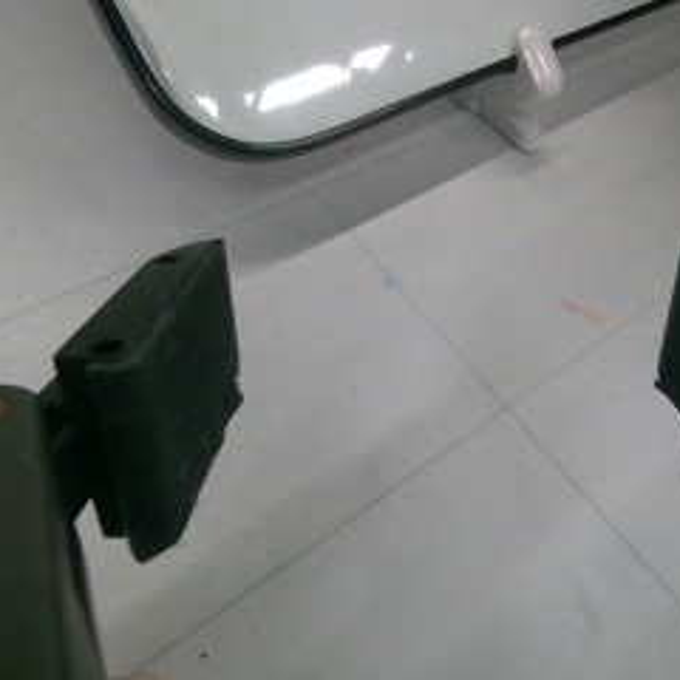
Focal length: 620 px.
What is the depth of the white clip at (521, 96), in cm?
21.8
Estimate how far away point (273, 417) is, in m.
0.151
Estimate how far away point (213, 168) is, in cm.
19.6
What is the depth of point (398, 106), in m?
0.175
